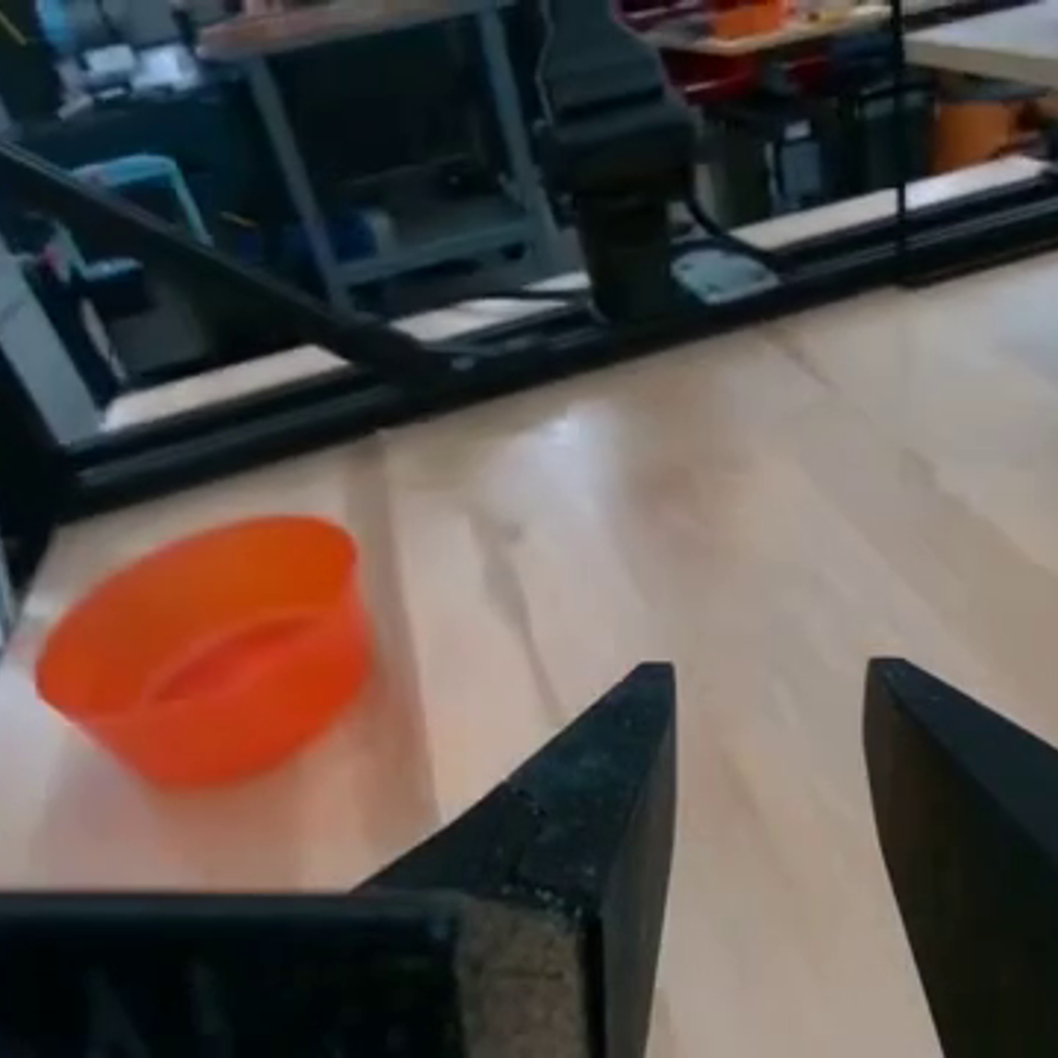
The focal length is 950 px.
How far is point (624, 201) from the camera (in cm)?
53.5
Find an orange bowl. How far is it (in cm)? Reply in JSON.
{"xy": [204, 662], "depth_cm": 38.2}
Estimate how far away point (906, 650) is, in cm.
32.6
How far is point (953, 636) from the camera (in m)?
0.327
